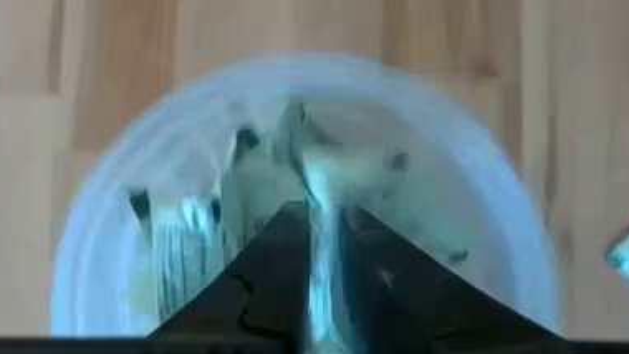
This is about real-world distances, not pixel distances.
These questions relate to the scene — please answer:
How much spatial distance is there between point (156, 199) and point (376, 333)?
2.33 inches

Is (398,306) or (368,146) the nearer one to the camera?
(398,306)

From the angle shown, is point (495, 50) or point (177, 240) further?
point (495, 50)

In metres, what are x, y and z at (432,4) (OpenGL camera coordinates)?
(0.045, 0.066, -0.205)

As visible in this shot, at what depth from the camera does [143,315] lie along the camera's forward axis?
0.381 feet

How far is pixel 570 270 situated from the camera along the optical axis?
206 mm

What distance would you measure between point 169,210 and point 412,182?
54 millimetres

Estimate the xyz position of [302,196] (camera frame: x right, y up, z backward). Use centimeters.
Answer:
(-0.3, -0.4, -11.8)

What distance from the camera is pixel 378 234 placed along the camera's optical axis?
0.305ft

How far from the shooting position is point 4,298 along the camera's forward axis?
194mm

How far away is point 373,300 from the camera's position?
0.274 feet

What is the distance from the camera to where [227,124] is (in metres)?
0.119

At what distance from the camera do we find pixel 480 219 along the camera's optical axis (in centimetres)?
12.2

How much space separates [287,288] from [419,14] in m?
0.159

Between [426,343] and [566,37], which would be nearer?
[426,343]

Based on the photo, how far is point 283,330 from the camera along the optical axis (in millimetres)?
63

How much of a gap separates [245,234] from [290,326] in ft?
0.176
